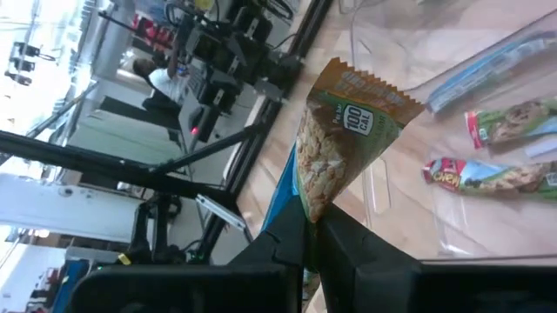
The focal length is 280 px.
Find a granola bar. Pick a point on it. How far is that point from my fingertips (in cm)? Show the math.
Where the fingertips would meet: at (306, 206), depth ≈ 10.9 cm
Granola bar: at (335, 143), depth ≈ 8.8 cm
Forward = object depth - fingertip depth = 8.8 - 10.9 = -2.1 cm
Right of the fingertips ≈ 0.7 cm
Down from the fingertips ≈ -2.3 cm
Distance = √(forward² + right² + down²) = √((-2.1)² + 0.7² + (-2.3)²) = 3.2 cm
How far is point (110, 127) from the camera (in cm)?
396.9
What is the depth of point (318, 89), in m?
0.094
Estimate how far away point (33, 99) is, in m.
3.541
